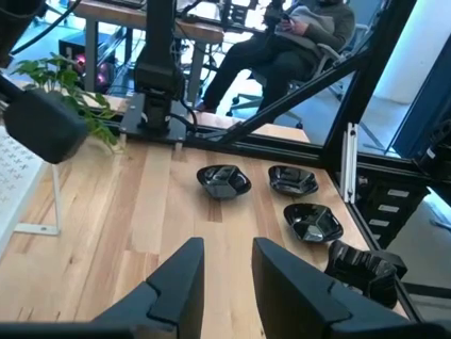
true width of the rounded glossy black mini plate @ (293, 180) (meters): 0.090
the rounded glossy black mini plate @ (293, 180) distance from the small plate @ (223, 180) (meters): 0.142
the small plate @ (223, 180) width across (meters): 0.080
